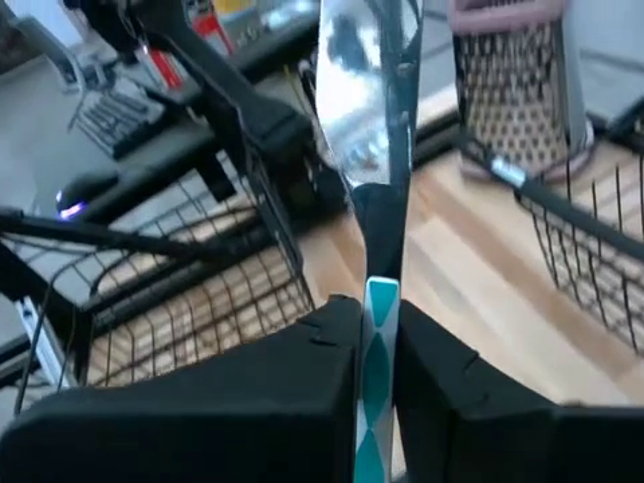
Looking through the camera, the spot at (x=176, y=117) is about 38 inches away.
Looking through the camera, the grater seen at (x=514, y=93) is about 18 inches away.
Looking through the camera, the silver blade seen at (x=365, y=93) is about 3 inches away.
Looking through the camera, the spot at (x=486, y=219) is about 20 inches away.
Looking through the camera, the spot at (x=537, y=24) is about 16 inches away.
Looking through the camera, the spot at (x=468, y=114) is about 20 inches away.
